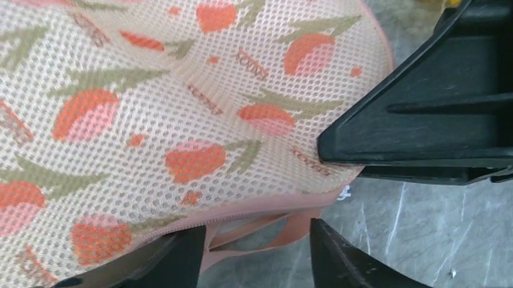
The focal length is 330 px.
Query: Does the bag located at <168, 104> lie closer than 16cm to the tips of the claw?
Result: Yep
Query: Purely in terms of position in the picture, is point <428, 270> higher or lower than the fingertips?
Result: Lower
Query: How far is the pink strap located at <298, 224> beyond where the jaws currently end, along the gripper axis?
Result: 45mm
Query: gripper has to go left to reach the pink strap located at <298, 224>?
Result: Nope
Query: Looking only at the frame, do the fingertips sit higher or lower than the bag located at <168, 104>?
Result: Lower
